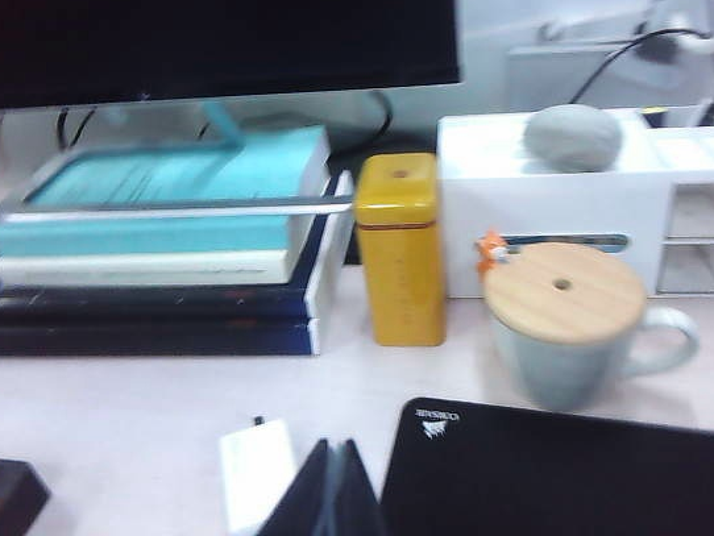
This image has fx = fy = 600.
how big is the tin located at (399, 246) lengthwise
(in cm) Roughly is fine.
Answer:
15 centimeters end to end.
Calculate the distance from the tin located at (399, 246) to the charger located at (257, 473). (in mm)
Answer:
About 174 millimeters, straight-line.
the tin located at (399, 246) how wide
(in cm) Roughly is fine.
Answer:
My estimate is 6 centimeters.
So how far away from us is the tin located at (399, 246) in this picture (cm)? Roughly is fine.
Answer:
43 centimeters, roughly.
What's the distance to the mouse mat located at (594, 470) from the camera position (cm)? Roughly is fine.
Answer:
38 centimeters, roughly.
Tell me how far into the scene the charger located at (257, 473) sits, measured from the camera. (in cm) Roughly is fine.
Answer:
Looks like 38 centimeters.
